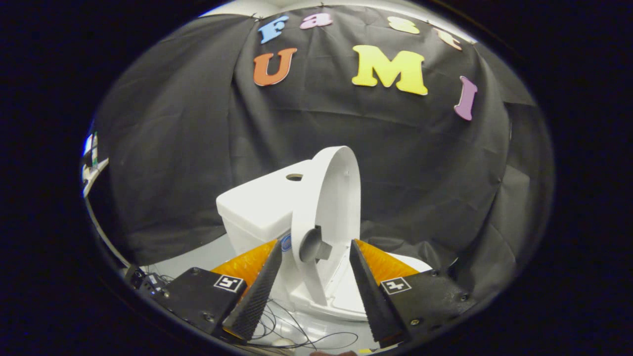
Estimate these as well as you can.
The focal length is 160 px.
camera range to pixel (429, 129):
644 mm
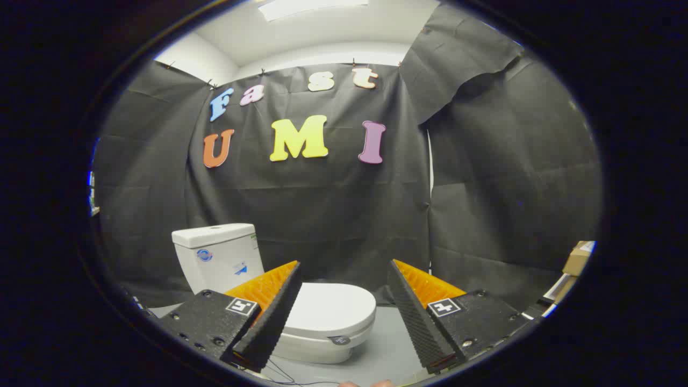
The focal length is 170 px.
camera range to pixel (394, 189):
1018 mm
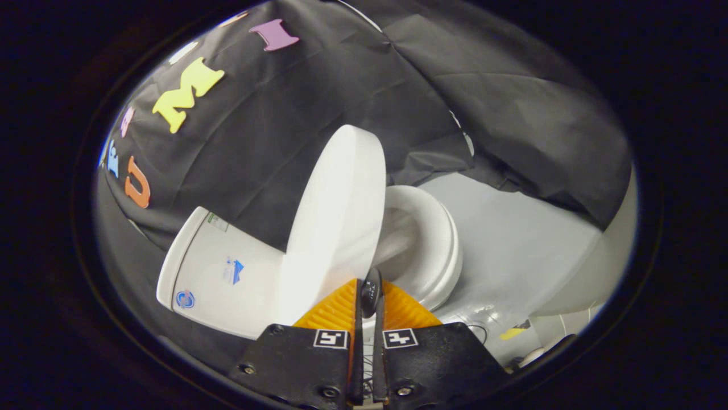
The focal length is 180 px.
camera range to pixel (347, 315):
85 mm
